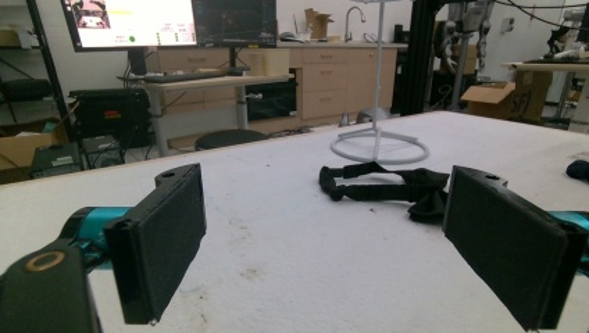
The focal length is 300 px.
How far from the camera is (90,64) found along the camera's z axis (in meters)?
2.488

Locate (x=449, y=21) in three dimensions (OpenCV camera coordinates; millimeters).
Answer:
(1635, -1539, 3168)

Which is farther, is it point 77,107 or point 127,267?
point 77,107

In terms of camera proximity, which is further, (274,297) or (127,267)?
(274,297)

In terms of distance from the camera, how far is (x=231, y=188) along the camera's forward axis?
1.044 feet

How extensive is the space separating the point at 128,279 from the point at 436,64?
12.975 feet

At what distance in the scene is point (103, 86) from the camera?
8.436 ft

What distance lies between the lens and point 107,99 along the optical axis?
2304 millimetres

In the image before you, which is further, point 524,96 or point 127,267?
point 524,96

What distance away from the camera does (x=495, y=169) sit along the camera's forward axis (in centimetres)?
35.9

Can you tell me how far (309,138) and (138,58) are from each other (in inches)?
57.36

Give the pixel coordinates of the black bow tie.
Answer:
[389,186]

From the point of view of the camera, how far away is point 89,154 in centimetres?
141.5

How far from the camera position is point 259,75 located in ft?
5.473

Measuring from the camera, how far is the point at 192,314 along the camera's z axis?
16.6cm

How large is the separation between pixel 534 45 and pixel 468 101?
2631 mm

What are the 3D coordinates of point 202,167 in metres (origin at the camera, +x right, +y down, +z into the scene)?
(-0.116, 0.001, 0.376)

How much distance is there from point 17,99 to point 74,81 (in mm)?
420
